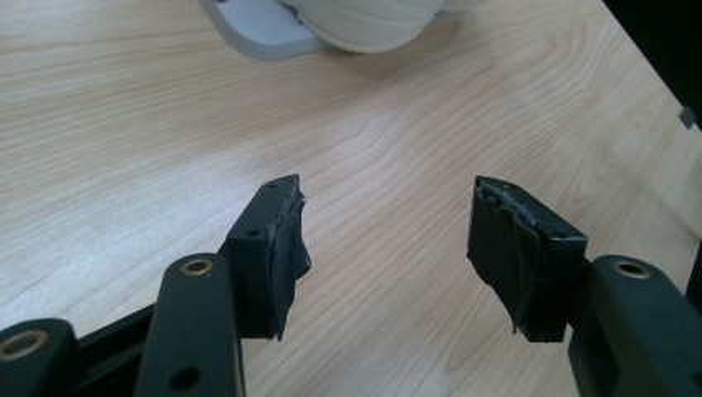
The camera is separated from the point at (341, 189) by 19 cm.
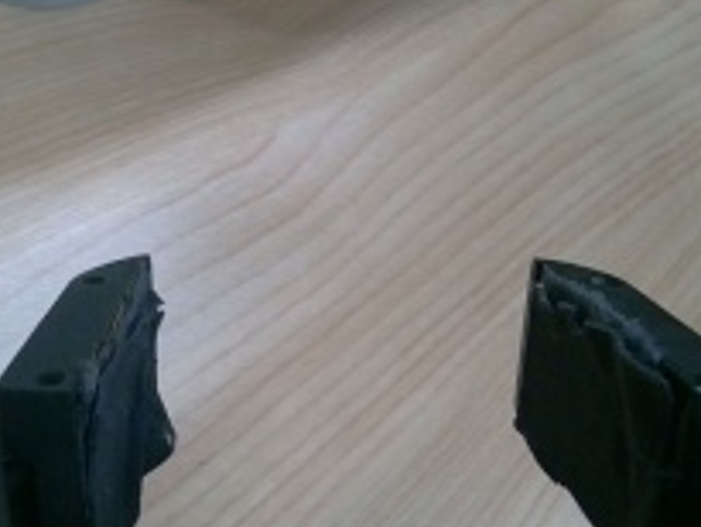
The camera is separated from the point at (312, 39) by 22 cm.
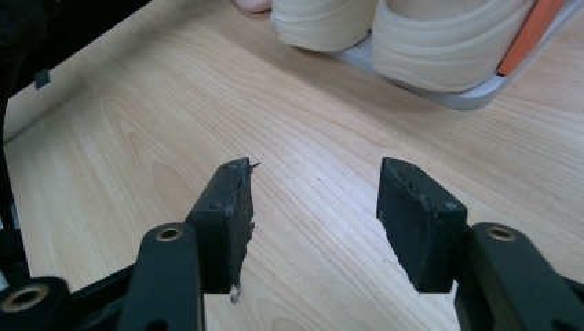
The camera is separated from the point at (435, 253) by 7 cm.
